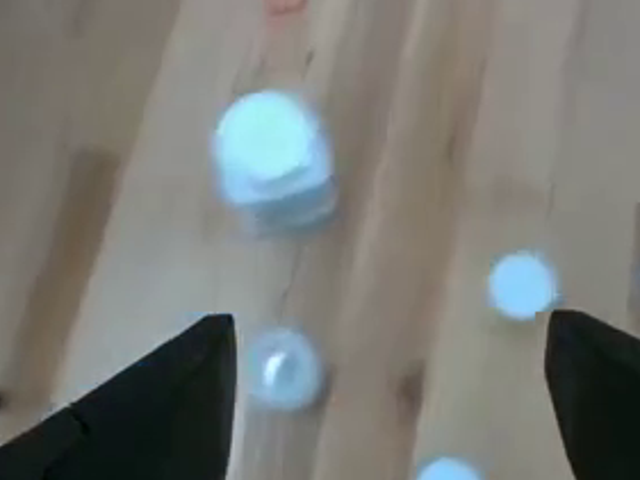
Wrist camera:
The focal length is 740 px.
How far off is the surface at (108, 103) from the surface at (165, 130)? Roughly is fine. -> 0.04 m.
Do you think the surface at (153, 476) or the surface at (486, 103) is closer to the camera? -> The surface at (153, 476).
what is distance of the surface at (67, 399) to the camera
Roughly is fine. -> 0.36 m.
Give me the range from the camera to the surface at (483, 280). Roughly is fine. -> 0.36 m.
From the camera, how far is the surface at (358, 71)? Roughly is fine. -> 0.40 m.
